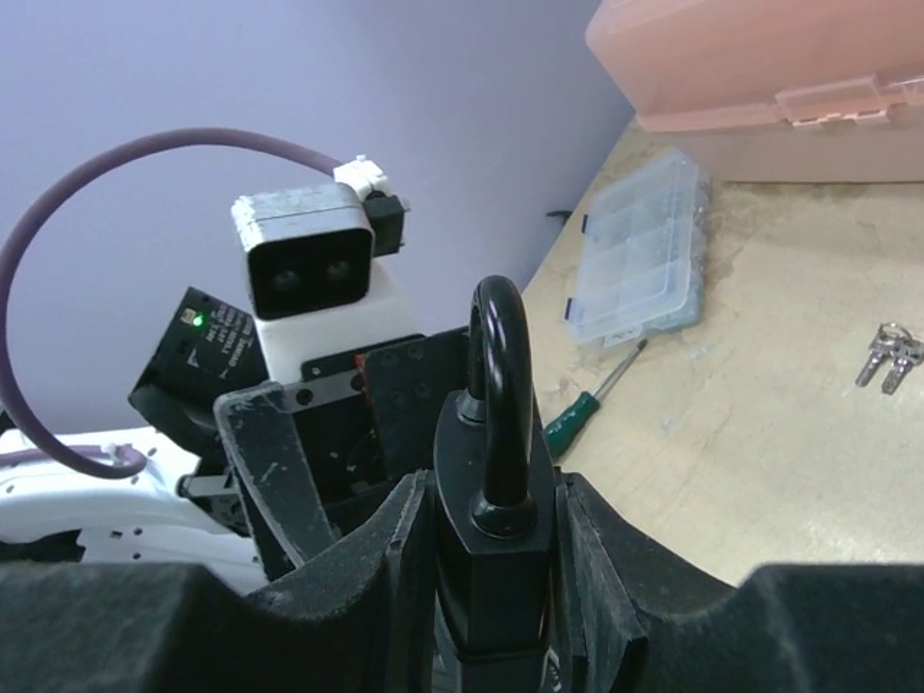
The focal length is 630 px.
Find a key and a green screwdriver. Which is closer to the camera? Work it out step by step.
Key: pixel (914, 350), depth ≈ 40.9 cm
Green screwdriver: pixel (560, 432), depth ≈ 60.7 cm
Depths: 40.9 < 60.7
Answer: key
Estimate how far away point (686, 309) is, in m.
0.554
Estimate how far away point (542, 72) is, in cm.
79.8
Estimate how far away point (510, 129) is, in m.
0.799
